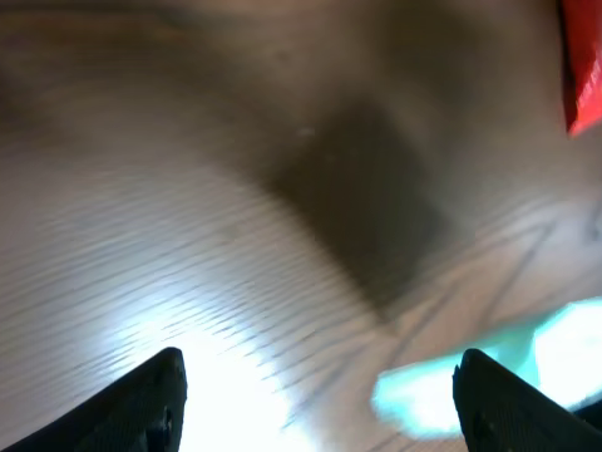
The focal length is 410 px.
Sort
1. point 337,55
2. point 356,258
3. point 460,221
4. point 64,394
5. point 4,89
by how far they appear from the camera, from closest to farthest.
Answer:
point 4,89 → point 64,394 → point 337,55 → point 356,258 → point 460,221

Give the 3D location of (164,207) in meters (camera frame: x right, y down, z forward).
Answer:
(-0.058, -0.008, 0.177)

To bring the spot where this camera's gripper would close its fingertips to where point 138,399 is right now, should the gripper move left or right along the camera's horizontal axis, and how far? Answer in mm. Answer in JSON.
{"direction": "left", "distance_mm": 32}

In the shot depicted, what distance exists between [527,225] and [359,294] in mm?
151

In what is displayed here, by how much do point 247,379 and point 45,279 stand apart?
103 mm

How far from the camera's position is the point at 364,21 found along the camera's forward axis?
206 millimetres

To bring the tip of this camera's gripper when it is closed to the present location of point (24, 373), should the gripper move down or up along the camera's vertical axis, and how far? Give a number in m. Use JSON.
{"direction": "down", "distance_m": 0.024}

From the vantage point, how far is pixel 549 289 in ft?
1.04

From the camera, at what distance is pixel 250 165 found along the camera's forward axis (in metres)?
0.19

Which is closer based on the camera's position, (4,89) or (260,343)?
(4,89)

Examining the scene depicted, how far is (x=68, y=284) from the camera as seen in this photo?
0.17 m

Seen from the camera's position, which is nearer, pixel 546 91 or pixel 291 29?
pixel 291 29

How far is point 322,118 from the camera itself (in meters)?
0.20

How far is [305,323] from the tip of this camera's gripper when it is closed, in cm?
12.5

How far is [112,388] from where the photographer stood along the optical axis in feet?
0.24

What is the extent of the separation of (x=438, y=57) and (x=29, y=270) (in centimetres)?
22.7

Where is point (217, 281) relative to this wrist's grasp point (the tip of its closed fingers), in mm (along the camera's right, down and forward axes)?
(-42, -8, 98)

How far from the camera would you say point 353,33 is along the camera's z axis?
8.03 inches

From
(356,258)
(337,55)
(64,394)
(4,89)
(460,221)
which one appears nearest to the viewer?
(4,89)

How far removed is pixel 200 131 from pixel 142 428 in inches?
5.07

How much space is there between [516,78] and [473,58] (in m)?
0.04

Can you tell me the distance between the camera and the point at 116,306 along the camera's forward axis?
174 mm

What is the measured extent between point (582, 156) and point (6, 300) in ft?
1.23

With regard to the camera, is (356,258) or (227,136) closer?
(227,136)

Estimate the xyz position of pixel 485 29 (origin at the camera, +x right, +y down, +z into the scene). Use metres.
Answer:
(0.114, -0.120, 0.244)

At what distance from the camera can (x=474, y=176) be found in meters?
0.26

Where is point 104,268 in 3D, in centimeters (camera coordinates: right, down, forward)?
(-8.0, 1.7, 17.0)
